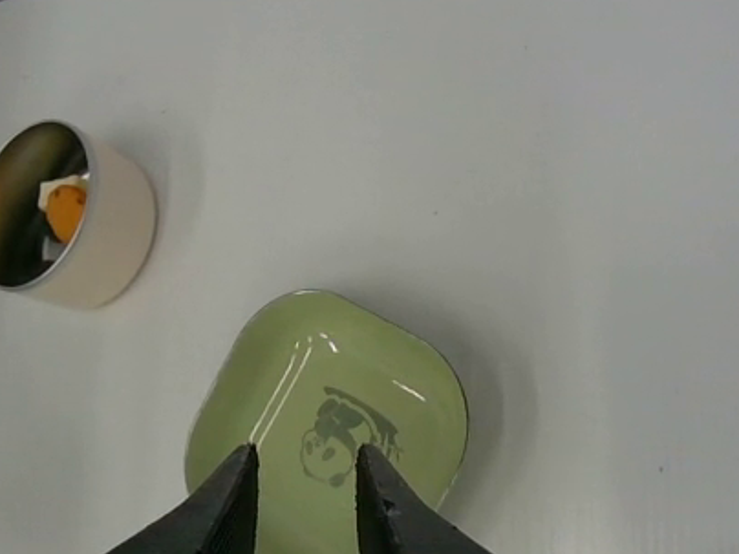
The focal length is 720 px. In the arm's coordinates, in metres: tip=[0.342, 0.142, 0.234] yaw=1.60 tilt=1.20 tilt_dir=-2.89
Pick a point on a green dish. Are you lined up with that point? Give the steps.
Green dish: at (284, 390)
Where the gripper would land if it went straight down: (536, 510)
Gap right in the picture ~ -0.133 m
Gap up in the picture ~ 0.070 m
Picture right, in the arm's axes = (cos(yaw), sin(yaw)) = (cos(1.60), sin(1.60)) = (-0.029, 1.000)
Picture up, in the arm's axes = (-sin(yaw), cos(yaw)) = (-1.000, -0.029)
Move = gap right * picture right + gap up * picture up = -0.133 * (-0.029, 1.000) + 0.070 * (-1.000, -0.029) = (-0.066, -0.135) m
New position = tip + move = (0.342, 0.142) + (-0.066, -0.135) = (0.276, 0.007) m
Length of the move = sqrt((-0.066)**2 + (-0.135)**2) = 0.150 m
Lined up (within 0.02 m)? 0.150 >= 0.02, so no
